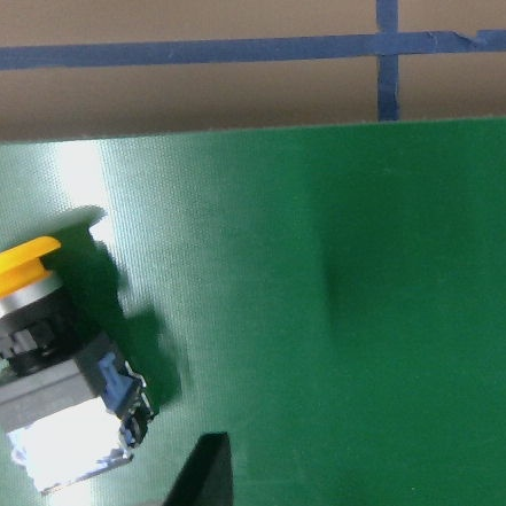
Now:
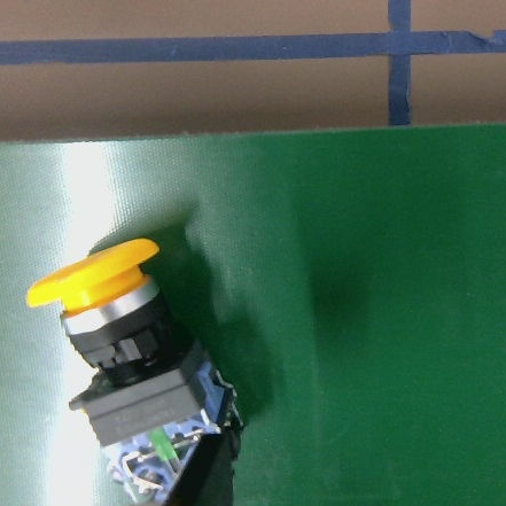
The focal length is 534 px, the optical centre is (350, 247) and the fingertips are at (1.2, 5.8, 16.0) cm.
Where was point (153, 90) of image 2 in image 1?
[150, 91]
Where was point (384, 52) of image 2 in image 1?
[373, 52]
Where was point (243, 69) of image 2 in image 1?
[238, 70]
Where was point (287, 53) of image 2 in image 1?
[279, 54]
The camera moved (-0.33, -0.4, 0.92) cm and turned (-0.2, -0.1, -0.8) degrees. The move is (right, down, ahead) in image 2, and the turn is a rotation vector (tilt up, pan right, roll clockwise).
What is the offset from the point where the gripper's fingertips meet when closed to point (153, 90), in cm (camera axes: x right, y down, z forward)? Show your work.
In image 1: (150, 91)
Lens distortion: small
Without the rotation = (150, 91) rotated by (0.2, 0.1, 0.8) degrees = (153, 86)
Shift in y = 86 − 90 = -4 px, too small to triangulate
Depth ≈ 23.9 cm
Right of the camera = (x − centre x) × depth / focal length = (153 − 350) × 23.9 / 534 = -8.8 cm
Down from the camera = (y − centre y) × depth / focal length = (90 − 247) × 23.9 / 534 = -7.0 cm
From the fingertips = (right, down, depth) − fingertips = (-8.8, -7.0, 23.9) − (1.2, 5.8, 16.0) = (-10.0, -12.8, 7.9) cm
Is that point where the fingertips would close? no
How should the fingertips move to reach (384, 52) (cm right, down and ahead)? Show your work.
In image 1: (373, 52)
Lens distortion: small
Without the rotation = (373, 52) rotated by (0.2, 0.1, 0.8) degrees = (377, 50)
Shift in x = 377 − 384 = -7 px, too small to triangulate
Depth ≈ 23.9 cm
Right of the camera = (x − centre x) × depth / focal length = (384 − 350) × 23.9 / 534 = 1.5 cm
Down from the camera = (y − centre y) × depth / focal length = (52 − 247) × 23.9 / 534 = -8.7 cm
From the fingertips = (right, down, depth) − fingertips = (1.5, -8.7, 23.9) − (1.2, 5.8, 16.0) = (0.3, -14.5, 7.9) cm
Is that point where the fingertips would close? no
